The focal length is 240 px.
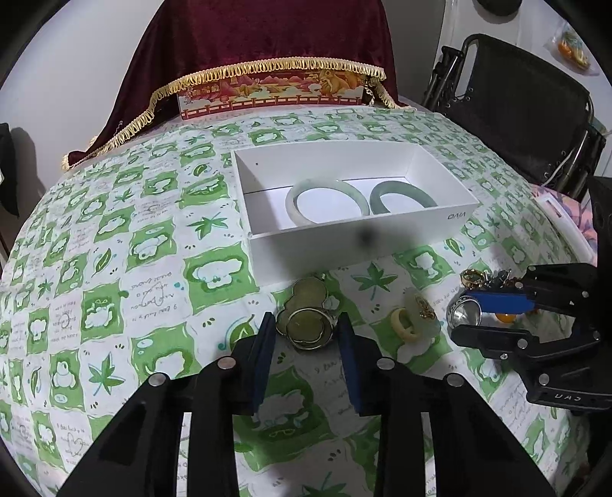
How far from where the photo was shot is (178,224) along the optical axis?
165 mm

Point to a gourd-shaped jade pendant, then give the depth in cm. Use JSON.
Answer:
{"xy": [306, 317], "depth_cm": 12.7}

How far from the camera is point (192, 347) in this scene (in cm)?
11.2

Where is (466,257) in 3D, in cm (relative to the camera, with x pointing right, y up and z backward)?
(14.1, 0.2, -17.3)

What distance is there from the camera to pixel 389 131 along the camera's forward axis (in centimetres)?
33.2

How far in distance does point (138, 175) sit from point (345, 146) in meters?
0.237

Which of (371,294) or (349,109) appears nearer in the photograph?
(371,294)

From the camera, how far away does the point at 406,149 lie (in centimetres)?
20.4

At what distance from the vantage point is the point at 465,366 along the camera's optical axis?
114 millimetres

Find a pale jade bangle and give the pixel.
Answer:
(325, 201)

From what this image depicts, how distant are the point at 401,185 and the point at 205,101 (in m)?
0.400

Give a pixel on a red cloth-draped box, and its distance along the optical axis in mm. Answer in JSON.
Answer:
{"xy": [268, 90], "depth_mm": 375}

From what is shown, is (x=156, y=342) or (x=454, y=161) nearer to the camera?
(x=156, y=342)

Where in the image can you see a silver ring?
[465, 312]

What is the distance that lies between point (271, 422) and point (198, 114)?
50.1 centimetres

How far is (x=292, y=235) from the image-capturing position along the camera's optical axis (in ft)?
0.382

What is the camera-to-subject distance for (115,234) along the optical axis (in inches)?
6.10

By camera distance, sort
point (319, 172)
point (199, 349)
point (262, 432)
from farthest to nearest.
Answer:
point (319, 172) > point (199, 349) > point (262, 432)

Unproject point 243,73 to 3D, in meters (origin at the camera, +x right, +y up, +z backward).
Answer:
(-0.118, 0.345, -0.322)

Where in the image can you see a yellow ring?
(404, 325)

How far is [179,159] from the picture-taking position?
235 mm

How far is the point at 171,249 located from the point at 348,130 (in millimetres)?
291

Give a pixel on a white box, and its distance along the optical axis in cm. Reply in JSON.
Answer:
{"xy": [344, 249], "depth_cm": 14.1}
